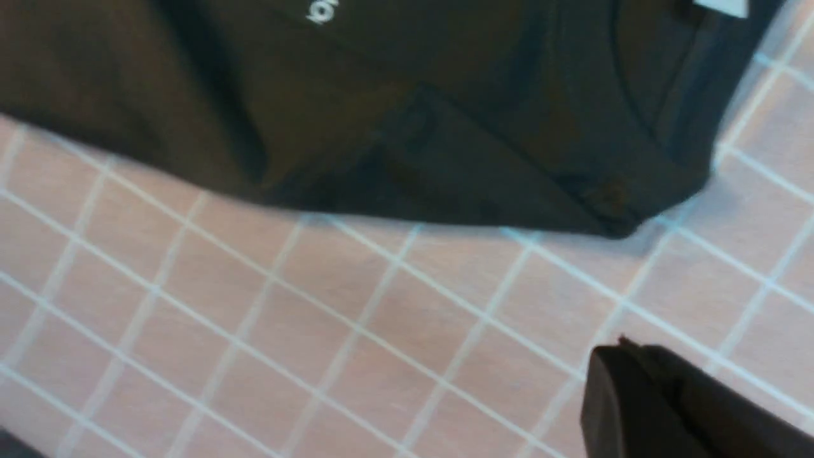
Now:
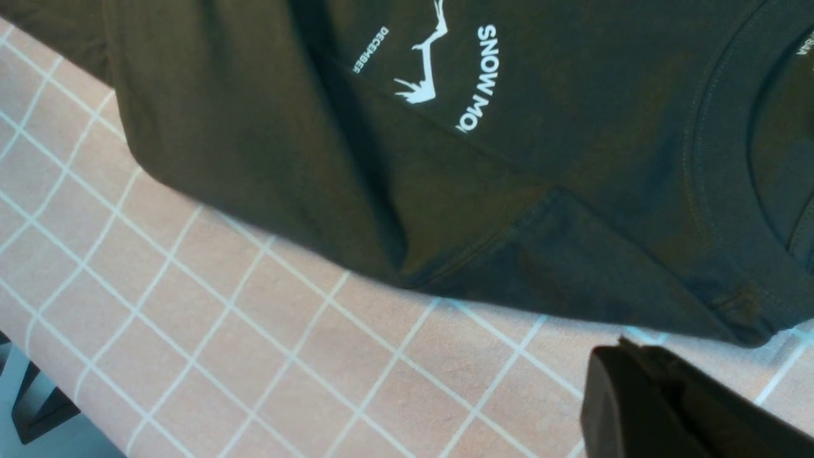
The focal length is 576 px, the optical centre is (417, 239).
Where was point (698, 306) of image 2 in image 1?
[567, 200]
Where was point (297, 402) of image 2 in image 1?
[167, 335]
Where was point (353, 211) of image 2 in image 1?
[200, 122]
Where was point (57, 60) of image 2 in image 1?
out of view
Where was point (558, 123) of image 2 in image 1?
[419, 8]
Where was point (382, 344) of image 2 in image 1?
[251, 267]
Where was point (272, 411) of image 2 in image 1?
[140, 348]
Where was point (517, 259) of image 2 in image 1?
[384, 165]
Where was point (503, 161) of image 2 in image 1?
[364, 56]
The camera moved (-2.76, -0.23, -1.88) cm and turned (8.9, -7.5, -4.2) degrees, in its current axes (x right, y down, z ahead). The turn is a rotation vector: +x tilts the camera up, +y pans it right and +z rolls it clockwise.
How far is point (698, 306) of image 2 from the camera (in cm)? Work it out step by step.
Same point in image 1: (567, 200)
Lens distortion: small
With the camera's turn undone = (567, 200) rotated by (-8.9, 7.5, 4.2) degrees = (651, 304)
Disparity in x = 651 - 698 = -47 px
Pixels from centre = 651 - 417 = 234 px
Depth = (focal length × move right - pixels from centre × move ahead) / disparity = (576 × (-2.76) - 234 × (-1.88)) / (-47) = (-1589.76 - (-439.92)) / (-47) = -1149.84 / (-47) = 24.5 cm
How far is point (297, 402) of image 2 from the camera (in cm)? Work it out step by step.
Same point in image 1: (167, 335)
Lens distortion: small
With the camera's turn undone = (167, 335) rotated by (-8.9, 7.5, 4.2) degrees = (236, 407)
Disparity in x = 236 - 297 = -61 px
Pixels from centre = 236 - 417 = -181 px
Depth = (focal length × move right - pixels from centre × move ahead) / disparity = (576 × (-2.76) - (-181) × (-1.88)) / (-61) = (-1589.76 - 340.28) / (-61) = -1930.04 / (-61) = 31.6 cm
